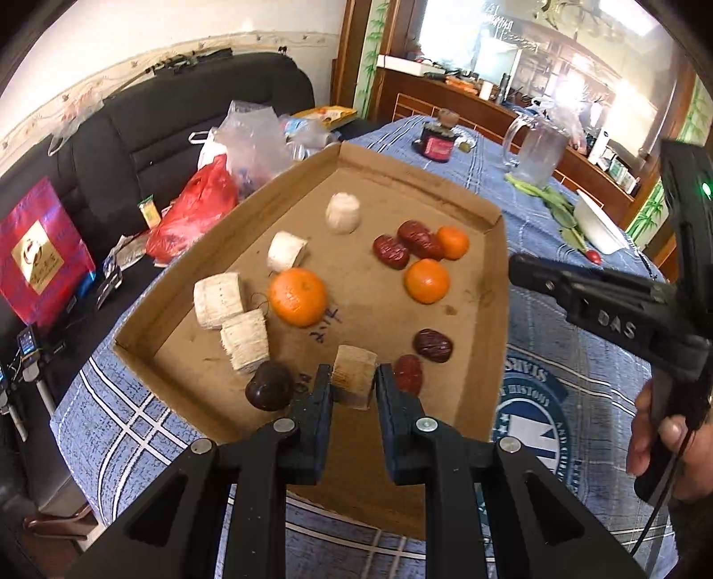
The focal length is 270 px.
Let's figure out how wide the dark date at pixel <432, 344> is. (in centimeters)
1.9 centimeters

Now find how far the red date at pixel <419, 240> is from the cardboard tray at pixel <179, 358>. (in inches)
7.8 inches

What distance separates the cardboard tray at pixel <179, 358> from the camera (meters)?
0.144 meters

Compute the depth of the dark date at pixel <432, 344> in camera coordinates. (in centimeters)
17.0 centimeters

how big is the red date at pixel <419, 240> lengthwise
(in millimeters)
44 millimeters

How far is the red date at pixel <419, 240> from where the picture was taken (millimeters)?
216 millimeters

